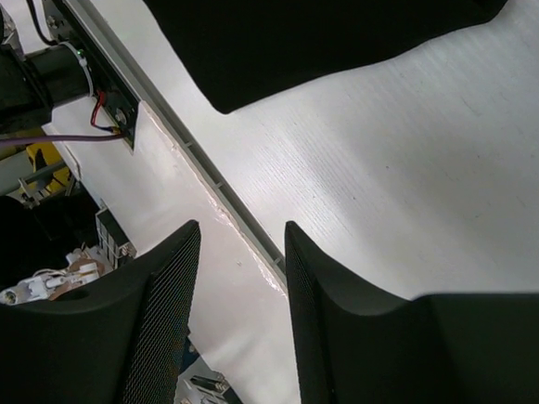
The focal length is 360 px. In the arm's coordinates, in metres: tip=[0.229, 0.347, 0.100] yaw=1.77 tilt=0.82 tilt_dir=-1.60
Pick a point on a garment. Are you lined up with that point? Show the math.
Garment: pixel (254, 27)
Going straight down, the gripper lands at: (363, 143)
Gap right in the picture ≈ -0.075 m
Gap up in the picture ≈ 0.045 m
Picture right, in the arm's axes = (cos(yaw), sin(yaw)) = (cos(1.77), sin(1.77)) = (-0.198, 0.980)
Picture up, in the arm's axes = (-sin(yaw), cos(yaw)) = (-0.980, -0.198)
Move = gap right × picture right + gap up × picture up = -0.075 × (-0.198, 0.980) + 0.045 × (-0.980, -0.198) = (-0.029, -0.082) m
New position = tip + move = (0.229, 0.347) + (-0.029, -0.082) = (0.200, 0.265) m
Distance to move = √((-0.029)² + (-0.082)²) = 0.087 m
Lined up (within 0.02 m)? 0.087 ≥ 0.02, so no
